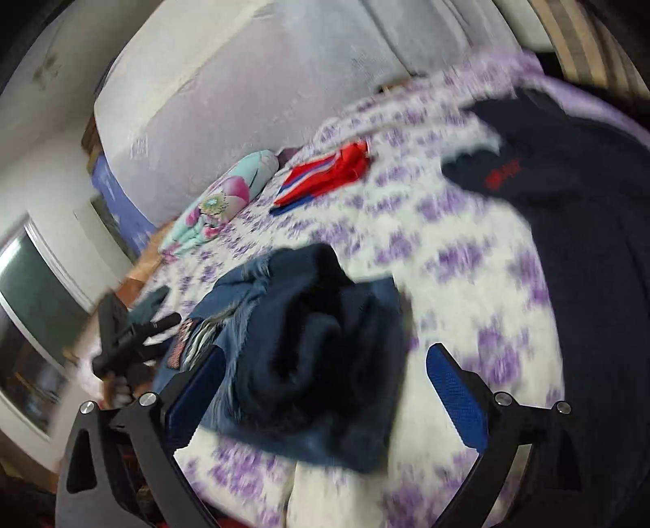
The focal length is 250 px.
- sensor-to-point (x=459, y=350) distance: 131 mm
- distance between point (x=386, y=430) and point (x=389, y=436): 4 mm
- point (x=389, y=436) distance from lens: 116 mm
- Euclidean distance point (x=443, y=448) to point (x=357, y=346): 77 mm
- point (x=319, y=225) depth from viewpoint: 368 mm
- camera depth of point (x=357, y=346): 139 mm
- camera range gap point (x=151, y=270) over point (x=443, y=448): 701 mm
